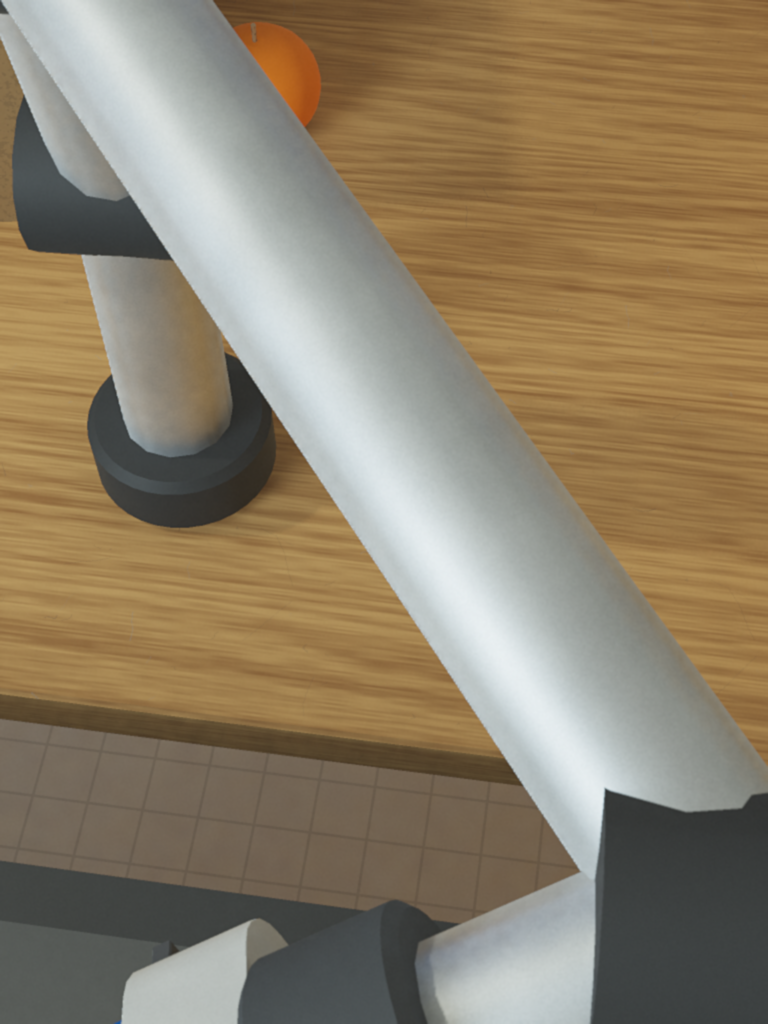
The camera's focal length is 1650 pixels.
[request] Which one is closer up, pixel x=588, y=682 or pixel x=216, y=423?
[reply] Pixel x=588, y=682
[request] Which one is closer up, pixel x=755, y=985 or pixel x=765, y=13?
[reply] Pixel x=755, y=985
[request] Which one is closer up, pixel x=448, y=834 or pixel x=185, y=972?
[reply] Pixel x=185, y=972
